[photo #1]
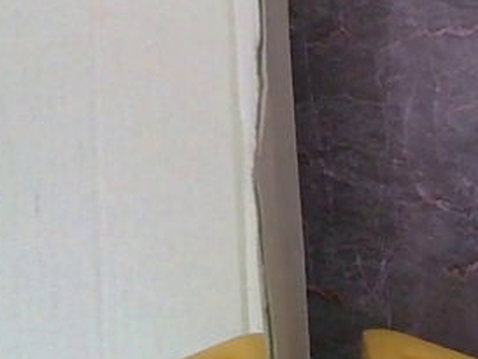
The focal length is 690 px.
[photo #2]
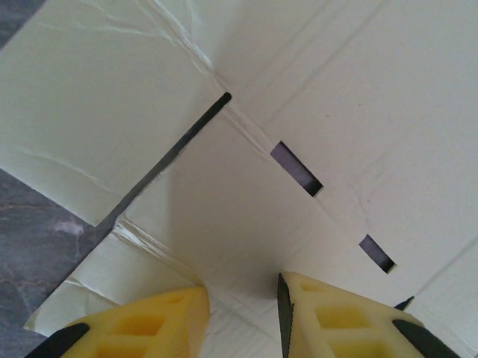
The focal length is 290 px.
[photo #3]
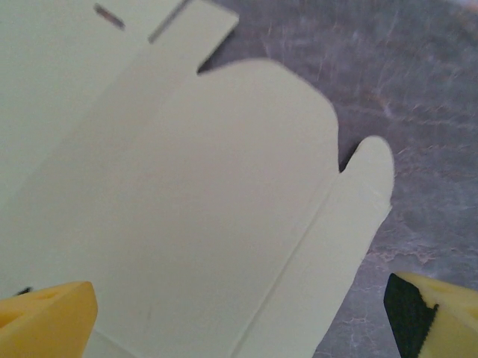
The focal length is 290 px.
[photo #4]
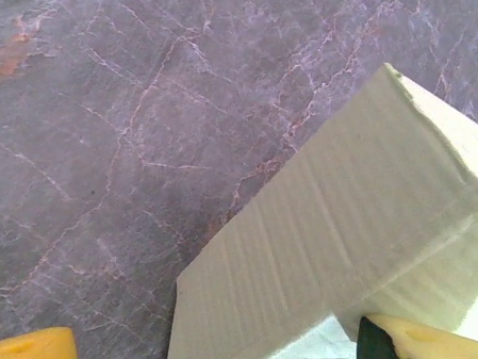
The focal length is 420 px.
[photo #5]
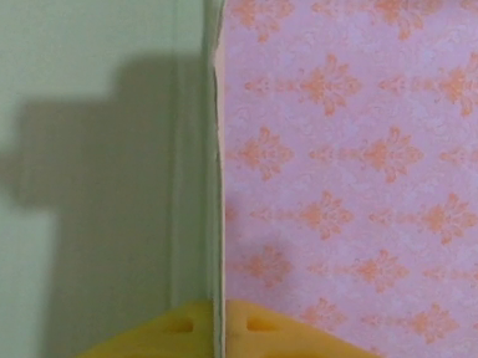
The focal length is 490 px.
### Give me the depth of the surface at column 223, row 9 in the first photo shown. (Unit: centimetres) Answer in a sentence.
Its depth is about 13.0 cm.

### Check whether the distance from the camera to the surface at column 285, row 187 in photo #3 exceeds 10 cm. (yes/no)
Yes.

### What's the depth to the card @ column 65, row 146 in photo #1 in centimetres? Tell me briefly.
14.5 cm.

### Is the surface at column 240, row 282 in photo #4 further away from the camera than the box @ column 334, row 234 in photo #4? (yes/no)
Yes.

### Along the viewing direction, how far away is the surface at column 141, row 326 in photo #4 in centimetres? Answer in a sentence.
I'd estimate 14.3 cm.

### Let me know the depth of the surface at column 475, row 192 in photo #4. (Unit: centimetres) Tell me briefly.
7.5 cm.

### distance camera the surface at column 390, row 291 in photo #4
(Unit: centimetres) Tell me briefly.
Depth: 8.6 cm.

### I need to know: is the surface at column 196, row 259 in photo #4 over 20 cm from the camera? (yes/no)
No.

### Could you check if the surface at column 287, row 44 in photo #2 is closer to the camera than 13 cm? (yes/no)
Yes.

